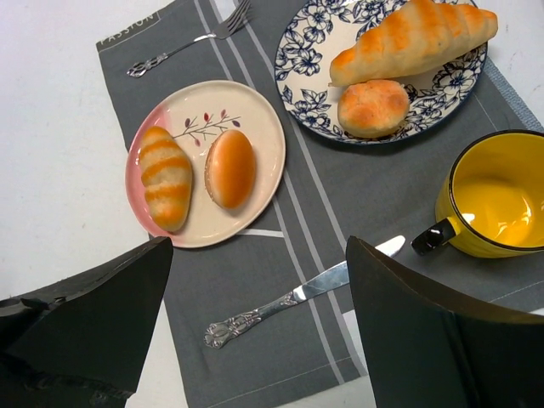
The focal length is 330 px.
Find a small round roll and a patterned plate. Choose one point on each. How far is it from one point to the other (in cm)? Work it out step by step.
Small round roll: pixel (372, 106), depth ≈ 31.3 cm
Patterned plate: pixel (325, 27), depth ≈ 39.6 cm
Offset across the image ≈ 12.5 cm
Depth offset = 39.6 - 31.3 = 8.3 cm
Distance = sqrt(offset across the image^2 + depth offset^2) = sqrt(12.5^2 + 8.3^2) = 15.0 cm
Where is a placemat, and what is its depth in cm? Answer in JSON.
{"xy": [372, 193], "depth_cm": 33.9}
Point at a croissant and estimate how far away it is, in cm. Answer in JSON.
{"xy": [426, 34], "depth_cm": 29.0}
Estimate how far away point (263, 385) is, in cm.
33.0
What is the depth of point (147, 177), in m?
0.378
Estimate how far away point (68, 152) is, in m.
0.485
